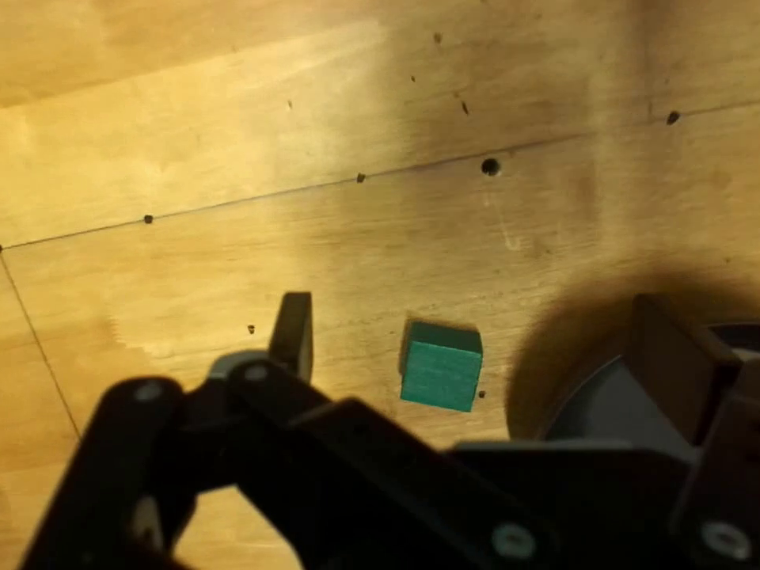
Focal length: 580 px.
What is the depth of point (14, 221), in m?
0.395
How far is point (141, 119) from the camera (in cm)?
36.4
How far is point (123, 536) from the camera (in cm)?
7.5
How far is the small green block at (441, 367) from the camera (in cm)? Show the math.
True size: about 5.2 cm
Edges: (435, 406), (448, 327)
Apparent size = sqrt((448 - 435)^2 + (406 - 327)^2) = 80 px
Depth = focal length * true size / apparent size = 580 * 5.2 / 80 = 37.7 cm
